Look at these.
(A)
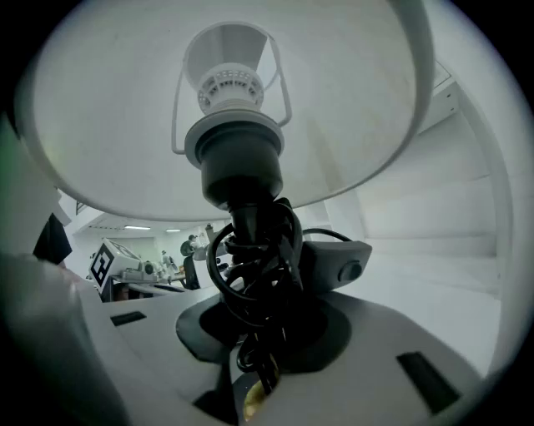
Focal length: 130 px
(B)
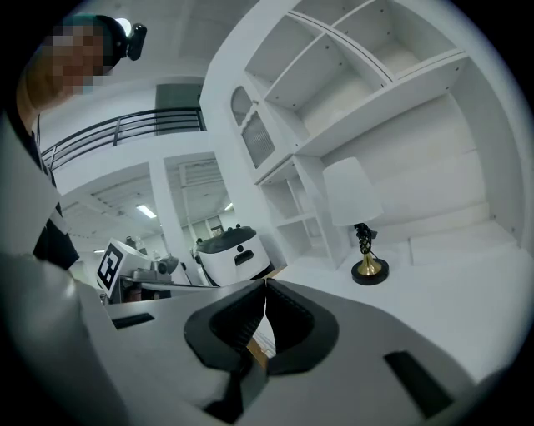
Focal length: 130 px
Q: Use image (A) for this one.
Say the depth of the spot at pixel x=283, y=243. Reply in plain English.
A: The spot at pixel x=283, y=243 sits about 6.4 cm away.
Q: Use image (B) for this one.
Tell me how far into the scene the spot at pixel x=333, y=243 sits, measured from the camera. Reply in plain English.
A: The depth is 46.8 cm.
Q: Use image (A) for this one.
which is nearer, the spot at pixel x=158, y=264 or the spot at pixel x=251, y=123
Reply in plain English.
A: That would be the spot at pixel x=251, y=123.
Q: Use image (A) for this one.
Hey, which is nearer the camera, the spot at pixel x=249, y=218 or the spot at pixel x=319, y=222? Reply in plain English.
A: The closer one is the spot at pixel x=249, y=218.
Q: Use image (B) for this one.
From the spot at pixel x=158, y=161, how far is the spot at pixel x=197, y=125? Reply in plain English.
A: It comes to 121.4 cm.
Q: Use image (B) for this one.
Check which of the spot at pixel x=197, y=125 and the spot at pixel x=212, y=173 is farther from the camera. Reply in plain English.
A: That's the spot at pixel x=212, y=173.
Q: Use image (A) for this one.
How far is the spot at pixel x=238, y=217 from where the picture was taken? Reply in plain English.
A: It's 6.9 cm away.
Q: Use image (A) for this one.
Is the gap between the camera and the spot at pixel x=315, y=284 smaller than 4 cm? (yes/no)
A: No.
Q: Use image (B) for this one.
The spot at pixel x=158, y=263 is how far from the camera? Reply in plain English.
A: Depth: 14.8 cm.
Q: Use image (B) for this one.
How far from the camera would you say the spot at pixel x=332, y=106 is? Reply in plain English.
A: The depth is 45.6 cm.
